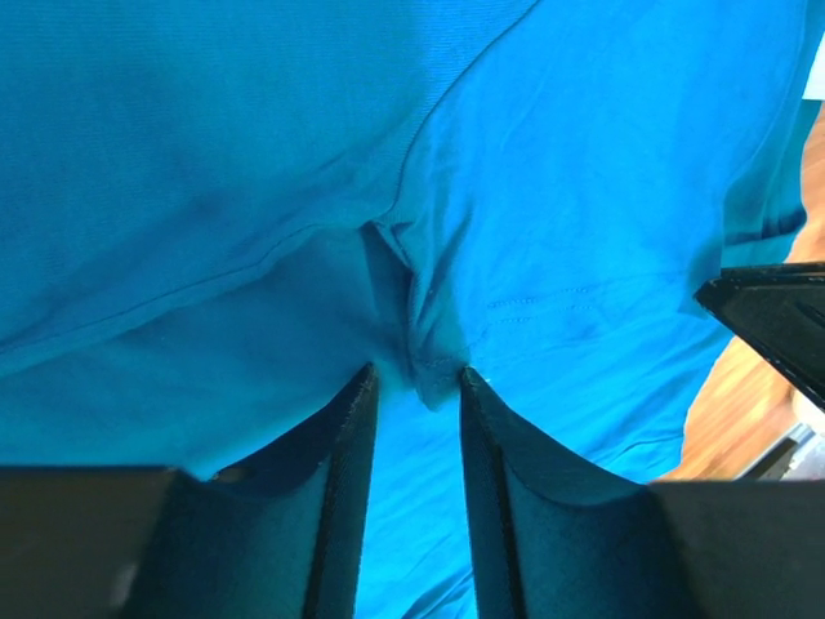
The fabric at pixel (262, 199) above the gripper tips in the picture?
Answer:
yes
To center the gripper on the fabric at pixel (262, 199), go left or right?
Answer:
left
